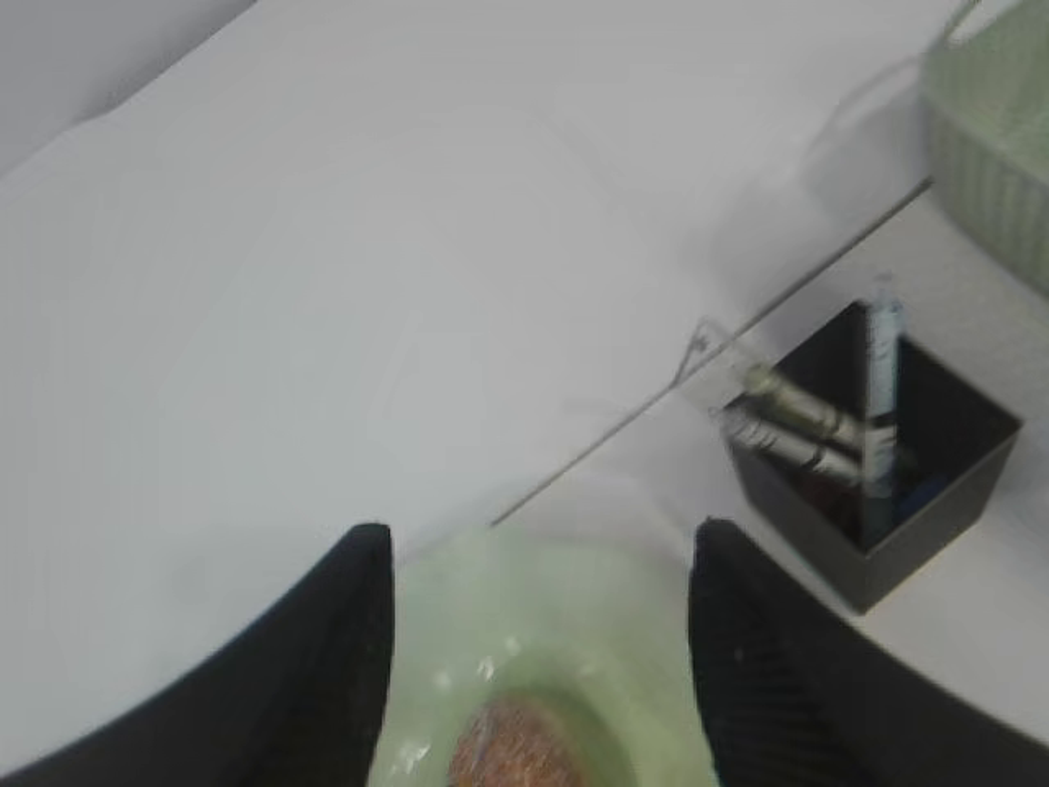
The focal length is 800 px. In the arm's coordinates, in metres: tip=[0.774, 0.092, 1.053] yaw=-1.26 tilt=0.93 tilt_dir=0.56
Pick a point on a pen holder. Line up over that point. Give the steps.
Pen holder: at (959, 438)
Going straight down, the gripper lands at: (741, 750)
Error right in the picture ≈ 0.100 m
Error up in the picture ≈ 0.095 m
Picture right, in the arm's axes = (cos(yaw), sin(yaw)) = (cos(-1.26), sin(-1.26)) = (0.306, -0.952)
Picture up, in the arm's axes = (-sin(yaw), cos(yaw)) = (0.952, 0.306)
Move = error right * picture right + error up * picture up = 0.100 * (0.306, -0.952) + 0.095 * (0.952, 0.306) = (0.121, -0.066) m
New position = tip + move = (0.774, 0.092) + (0.121, -0.066) = (0.895, 0.026) m
Distance to move = sqrt(0.121^2 + (-0.066)^2) = 0.138 m
Lined up to begin with (within 0.02 m)? 0.138 >= 0.02, so no
